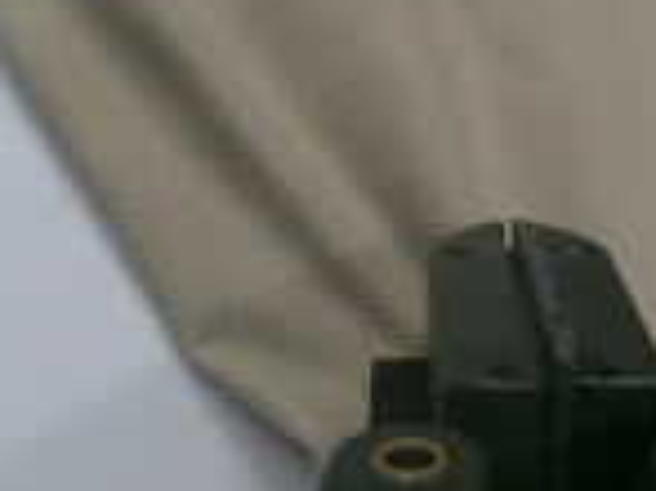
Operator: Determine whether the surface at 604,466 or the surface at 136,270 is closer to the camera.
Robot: The surface at 604,466
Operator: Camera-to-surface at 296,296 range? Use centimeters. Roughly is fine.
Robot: Approx. 16 cm
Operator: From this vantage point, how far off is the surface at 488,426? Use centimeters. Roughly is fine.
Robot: Approx. 8 cm
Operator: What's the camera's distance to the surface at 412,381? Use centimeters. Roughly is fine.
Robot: Approx. 10 cm
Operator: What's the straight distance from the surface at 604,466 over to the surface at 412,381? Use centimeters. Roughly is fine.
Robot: Approx. 2 cm
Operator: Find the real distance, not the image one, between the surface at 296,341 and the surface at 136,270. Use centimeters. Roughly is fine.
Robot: Approx. 3 cm
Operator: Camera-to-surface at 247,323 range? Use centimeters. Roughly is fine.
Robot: Approx. 15 cm
